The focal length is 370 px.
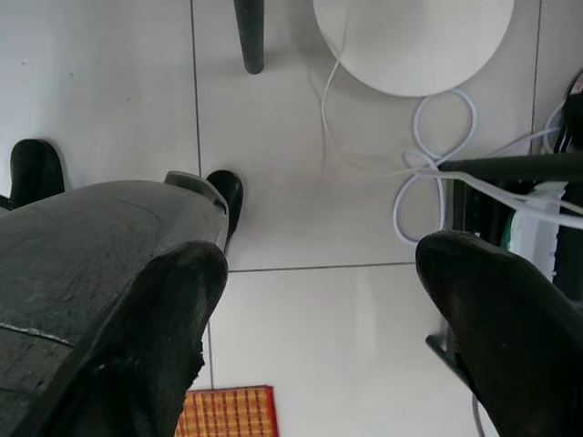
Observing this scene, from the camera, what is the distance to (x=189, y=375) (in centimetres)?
7.8

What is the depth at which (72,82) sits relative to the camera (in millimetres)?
602

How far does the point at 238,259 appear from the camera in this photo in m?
0.64

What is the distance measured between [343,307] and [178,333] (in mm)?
622

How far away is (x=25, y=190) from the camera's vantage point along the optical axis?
1.902 feet

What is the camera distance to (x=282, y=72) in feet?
2.02

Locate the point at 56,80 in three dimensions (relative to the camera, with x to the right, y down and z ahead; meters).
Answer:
(-0.382, -0.218, 0.601)

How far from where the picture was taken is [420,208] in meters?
0.65

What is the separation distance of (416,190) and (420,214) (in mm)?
42

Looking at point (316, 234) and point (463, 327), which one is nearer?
point (463, 327)

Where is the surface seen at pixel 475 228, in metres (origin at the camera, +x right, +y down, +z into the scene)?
(0.304, 0.023, 0.607)

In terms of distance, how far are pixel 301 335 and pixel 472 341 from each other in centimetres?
61.9

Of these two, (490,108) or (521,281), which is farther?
(490,108)

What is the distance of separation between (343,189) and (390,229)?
0.355 feet

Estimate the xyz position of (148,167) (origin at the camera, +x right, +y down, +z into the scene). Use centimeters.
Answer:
(-23.6, -7.7, 61.4)

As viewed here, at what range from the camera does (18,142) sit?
0.59 meters

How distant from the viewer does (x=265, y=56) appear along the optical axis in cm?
61.4

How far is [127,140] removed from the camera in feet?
2.00

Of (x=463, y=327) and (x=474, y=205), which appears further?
(x=474, y=205)

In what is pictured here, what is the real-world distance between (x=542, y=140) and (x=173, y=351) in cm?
74.8

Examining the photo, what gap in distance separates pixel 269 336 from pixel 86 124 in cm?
47.8
